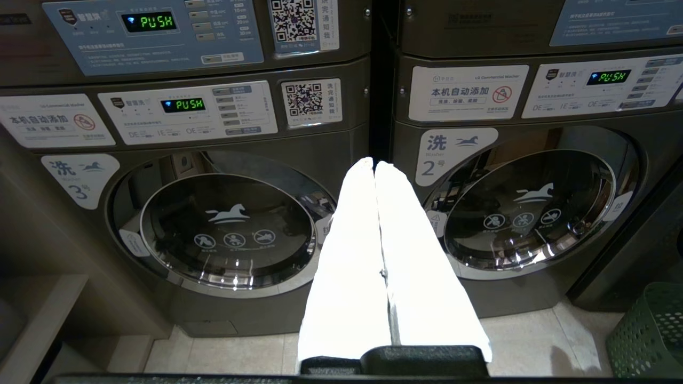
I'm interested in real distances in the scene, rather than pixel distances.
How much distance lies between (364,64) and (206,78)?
0.854 feet

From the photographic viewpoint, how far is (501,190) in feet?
2.670

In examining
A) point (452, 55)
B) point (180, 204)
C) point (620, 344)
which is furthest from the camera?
point (620, 344)

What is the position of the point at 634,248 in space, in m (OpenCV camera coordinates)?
(0.865, 0.155, 1.021)

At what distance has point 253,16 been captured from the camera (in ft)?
1.647

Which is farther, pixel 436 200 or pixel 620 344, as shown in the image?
pixel 620 344

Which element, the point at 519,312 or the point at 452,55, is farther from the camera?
the point at 519,312

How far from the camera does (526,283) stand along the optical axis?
1104 mm

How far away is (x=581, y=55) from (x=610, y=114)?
0.168 metres

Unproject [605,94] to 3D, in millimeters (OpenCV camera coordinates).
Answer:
(478, -184, 626)

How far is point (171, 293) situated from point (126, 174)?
48.7 cm

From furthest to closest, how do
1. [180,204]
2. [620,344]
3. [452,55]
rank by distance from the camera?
[620,344] → [180,204] → [452,55]

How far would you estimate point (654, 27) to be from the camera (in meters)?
0.544

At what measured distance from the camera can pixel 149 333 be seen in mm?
1246

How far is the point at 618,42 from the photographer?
1.822 ft

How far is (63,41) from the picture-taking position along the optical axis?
0.505m

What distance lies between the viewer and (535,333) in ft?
4.046

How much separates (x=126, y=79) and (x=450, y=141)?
22.72 inches

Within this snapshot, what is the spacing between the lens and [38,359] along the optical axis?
0.821 meters

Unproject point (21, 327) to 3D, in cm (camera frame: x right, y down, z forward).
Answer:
(-78.7, 32.3, 85.2)

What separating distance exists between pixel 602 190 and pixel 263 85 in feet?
2.698

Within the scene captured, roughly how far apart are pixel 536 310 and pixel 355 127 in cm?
106.7

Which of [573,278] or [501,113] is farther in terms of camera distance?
[573,278]
